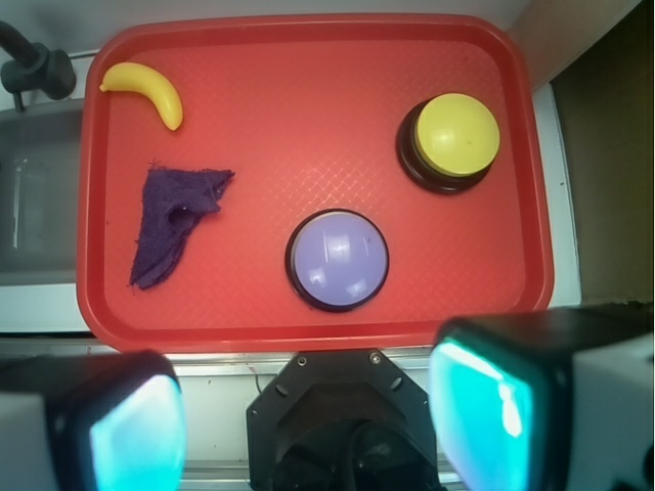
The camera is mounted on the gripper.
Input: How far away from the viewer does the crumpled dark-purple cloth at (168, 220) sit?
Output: 28.7 centimeters
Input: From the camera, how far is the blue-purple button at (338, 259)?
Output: 26.3 centimeters
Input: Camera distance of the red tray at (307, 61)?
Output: 31.0 centimeters
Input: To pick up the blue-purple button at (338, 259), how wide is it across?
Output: 8.3 centimeters
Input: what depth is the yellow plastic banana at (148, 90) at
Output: 28.9 centimeters
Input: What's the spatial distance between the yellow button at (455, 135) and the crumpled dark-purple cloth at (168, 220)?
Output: 25.0 centimeters
